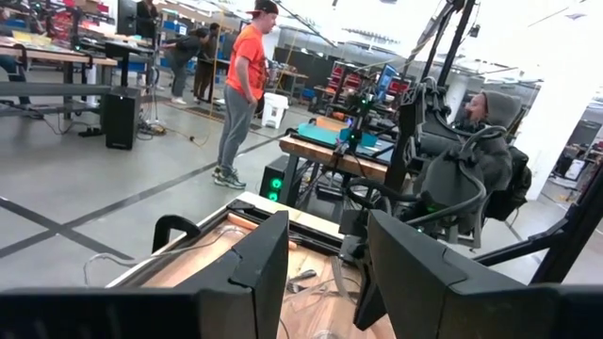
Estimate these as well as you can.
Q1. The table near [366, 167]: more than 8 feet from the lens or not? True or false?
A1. False

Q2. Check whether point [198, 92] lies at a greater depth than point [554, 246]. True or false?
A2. True

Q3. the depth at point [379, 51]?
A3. 17.1 feet

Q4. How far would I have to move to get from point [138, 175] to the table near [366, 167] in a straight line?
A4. 7.4 feet

